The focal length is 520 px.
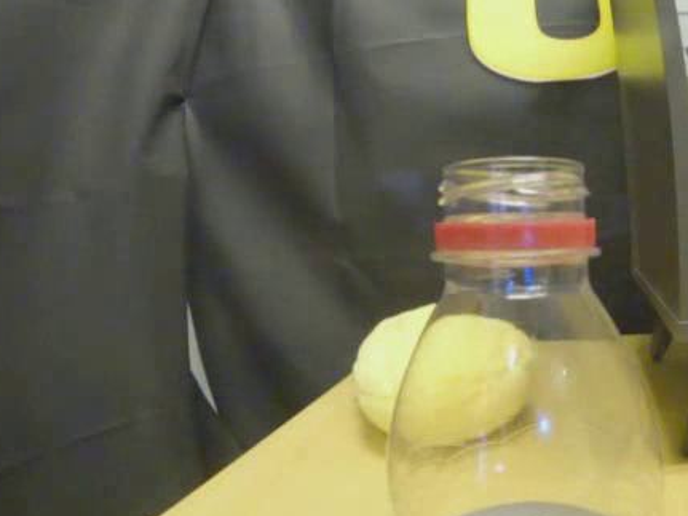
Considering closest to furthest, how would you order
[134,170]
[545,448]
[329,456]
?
[545,448] < [329,456] < [134,170]

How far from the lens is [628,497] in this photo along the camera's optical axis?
0.248 feet

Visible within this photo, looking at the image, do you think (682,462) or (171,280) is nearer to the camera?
(682,462)

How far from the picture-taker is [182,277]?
928 millimetres

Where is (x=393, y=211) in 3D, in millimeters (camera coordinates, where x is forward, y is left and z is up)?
(860, -82, 88)

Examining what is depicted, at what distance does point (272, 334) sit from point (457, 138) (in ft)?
1.722

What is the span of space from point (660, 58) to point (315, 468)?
511 mm

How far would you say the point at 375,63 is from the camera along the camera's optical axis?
85.2 cm

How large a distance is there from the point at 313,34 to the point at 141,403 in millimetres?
792

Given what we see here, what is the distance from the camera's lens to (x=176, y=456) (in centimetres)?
82.5

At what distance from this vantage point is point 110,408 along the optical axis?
74.1 cm

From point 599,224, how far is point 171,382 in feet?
2.596

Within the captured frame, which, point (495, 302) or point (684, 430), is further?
point (684, 430)

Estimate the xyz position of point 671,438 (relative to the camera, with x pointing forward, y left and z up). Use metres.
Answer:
(0.366, -0.287, -0.191)

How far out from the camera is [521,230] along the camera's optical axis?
84 millimetres

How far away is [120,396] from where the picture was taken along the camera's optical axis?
2.499 ft

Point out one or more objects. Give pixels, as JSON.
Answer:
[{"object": "clear plastic bottle", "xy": [525, 457]}]

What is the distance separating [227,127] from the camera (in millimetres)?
958
